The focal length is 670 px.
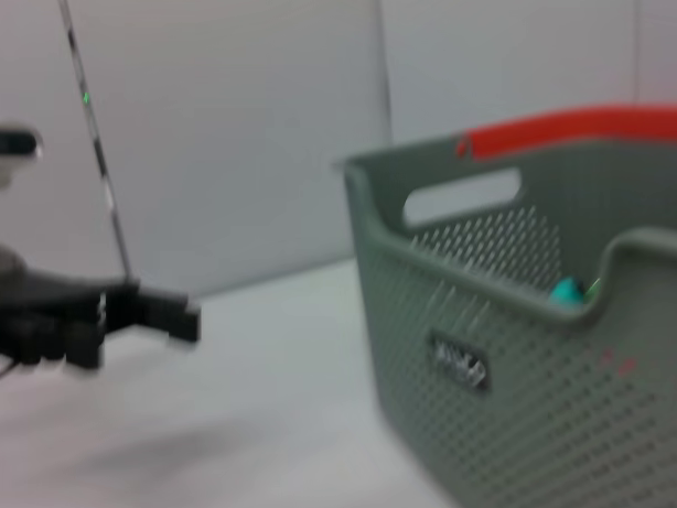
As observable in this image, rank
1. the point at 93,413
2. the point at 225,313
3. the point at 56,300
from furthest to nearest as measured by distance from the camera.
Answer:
the point at 225,313 > the point at 93,413 > the point at 56,300

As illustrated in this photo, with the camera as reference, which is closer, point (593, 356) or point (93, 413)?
point (593, 356)

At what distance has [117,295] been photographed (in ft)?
1.495

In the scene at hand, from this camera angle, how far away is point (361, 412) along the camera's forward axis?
53.9cm

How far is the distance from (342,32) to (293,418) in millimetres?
518

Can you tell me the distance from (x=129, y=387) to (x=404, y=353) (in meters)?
0.329

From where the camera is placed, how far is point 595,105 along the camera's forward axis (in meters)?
0.593

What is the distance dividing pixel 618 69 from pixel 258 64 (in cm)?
42.9

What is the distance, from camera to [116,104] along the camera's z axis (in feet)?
2.547

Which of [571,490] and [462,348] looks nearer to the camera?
[571,490]

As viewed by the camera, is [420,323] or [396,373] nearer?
[420,323]

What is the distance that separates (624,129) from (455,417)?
29.3cm

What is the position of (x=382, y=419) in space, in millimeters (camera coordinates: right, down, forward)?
(34, 130, 524)

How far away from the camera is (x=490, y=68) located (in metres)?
0.704

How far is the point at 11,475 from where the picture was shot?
525 millimetres

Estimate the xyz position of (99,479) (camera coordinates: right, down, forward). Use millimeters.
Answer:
(-177, 168, 503)

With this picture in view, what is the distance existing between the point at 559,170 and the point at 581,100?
0.088 m

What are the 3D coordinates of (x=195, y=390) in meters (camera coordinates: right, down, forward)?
(-0.131, 0.126, 0.618)

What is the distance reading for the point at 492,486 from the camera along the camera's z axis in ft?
1.184

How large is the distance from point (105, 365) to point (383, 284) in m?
0.389

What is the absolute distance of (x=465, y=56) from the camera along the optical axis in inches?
28.89

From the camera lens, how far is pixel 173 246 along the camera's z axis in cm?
84.6

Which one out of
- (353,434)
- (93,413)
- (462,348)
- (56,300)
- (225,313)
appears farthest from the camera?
(225,313)
